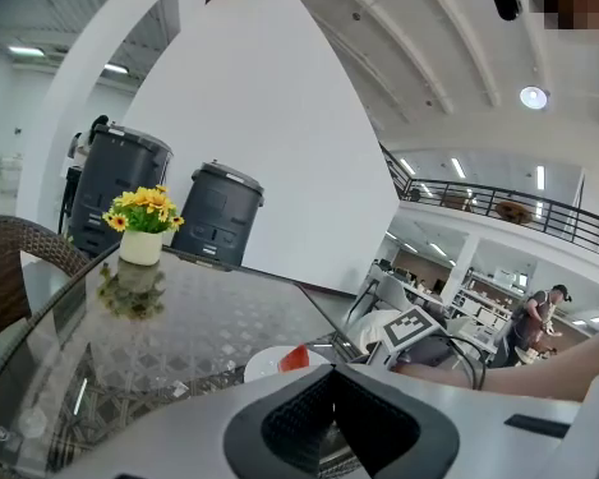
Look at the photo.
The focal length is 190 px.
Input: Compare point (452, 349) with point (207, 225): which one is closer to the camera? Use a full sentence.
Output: Depth-wise, of point (452, 349) and point (207, 225), the nearer is point (452, 349).
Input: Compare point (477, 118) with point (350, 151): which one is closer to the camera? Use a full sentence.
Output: Depth-wise, of point (477, 118) and point (350, 151), the nearer is point (350, 151).
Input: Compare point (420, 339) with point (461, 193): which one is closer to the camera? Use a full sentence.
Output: Depth-wise, of point (420, 339) and point (461, 193), the nearer is point (420, 339).
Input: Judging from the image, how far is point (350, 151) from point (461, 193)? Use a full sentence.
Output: Going straight from point (350, 151) to point (461, 193) covers 3.78 m.
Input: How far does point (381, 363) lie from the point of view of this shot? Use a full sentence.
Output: Looking through the camera, point (381, 363) is about 0.17 m away.
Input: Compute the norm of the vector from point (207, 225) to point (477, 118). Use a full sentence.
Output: Between point (207, 225) and point (477, 118), the distance is 6.66 m.
